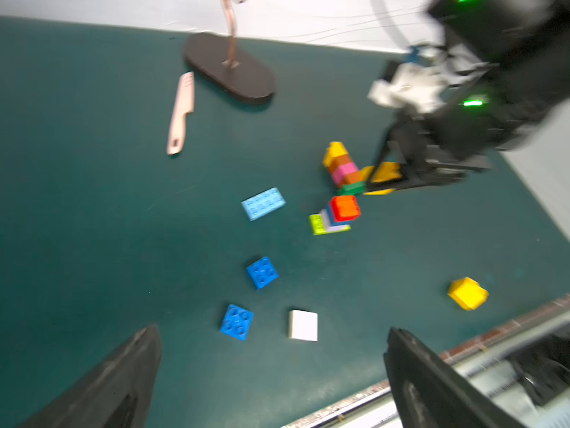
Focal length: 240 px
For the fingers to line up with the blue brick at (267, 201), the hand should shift 1.1 centimetres left.
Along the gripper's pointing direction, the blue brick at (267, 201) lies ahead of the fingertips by 29.4 centimetres.
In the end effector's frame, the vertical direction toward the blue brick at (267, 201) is down.
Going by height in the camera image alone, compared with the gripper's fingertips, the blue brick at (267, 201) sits higher.
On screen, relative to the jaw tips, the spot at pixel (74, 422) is lower.
